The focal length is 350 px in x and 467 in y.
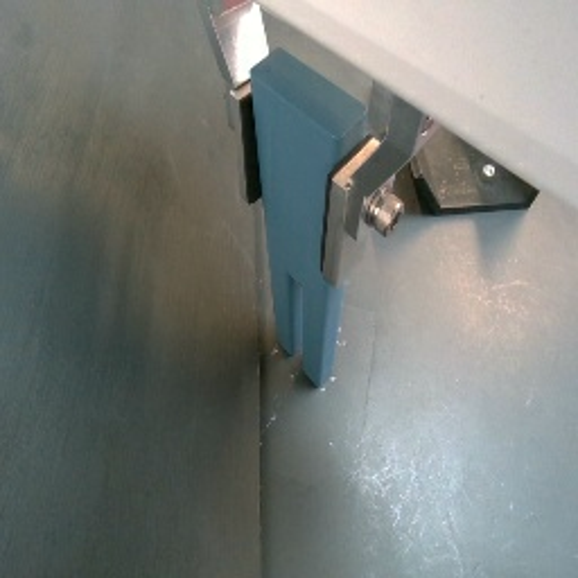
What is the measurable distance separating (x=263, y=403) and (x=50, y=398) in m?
0.120

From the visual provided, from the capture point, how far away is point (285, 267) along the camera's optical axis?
174 mm

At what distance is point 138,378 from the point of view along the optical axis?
6.57 inches

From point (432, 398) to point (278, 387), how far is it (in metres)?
0.099

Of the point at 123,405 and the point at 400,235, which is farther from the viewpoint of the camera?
the point at 400,235

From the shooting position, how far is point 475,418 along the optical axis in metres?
0.220

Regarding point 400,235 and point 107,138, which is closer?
point 107,138

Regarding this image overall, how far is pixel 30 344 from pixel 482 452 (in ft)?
0.789

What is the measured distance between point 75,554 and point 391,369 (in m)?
0.185

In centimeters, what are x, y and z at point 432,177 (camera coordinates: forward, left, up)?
(28.8, -12.3, 6.9)

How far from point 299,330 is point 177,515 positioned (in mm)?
103

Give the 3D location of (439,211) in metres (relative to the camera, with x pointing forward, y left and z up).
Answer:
(0.280, -0.125, 0.047)

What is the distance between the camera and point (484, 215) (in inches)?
11.12

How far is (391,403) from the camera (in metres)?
0.225

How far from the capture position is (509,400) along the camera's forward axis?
224 mm

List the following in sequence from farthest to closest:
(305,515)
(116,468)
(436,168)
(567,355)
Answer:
(436,168) > (567,355) > (305,515) > (116,468)

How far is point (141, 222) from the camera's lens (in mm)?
196

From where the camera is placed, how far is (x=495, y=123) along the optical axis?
63 mm

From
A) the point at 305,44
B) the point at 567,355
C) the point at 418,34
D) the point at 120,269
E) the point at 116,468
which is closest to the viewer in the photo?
the point at 418,34

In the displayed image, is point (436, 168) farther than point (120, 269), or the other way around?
point (436, 168)

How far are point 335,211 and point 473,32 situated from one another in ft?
0.185

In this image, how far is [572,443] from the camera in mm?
213

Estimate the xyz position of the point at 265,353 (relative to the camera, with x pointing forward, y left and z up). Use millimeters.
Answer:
(239, 12, -33)
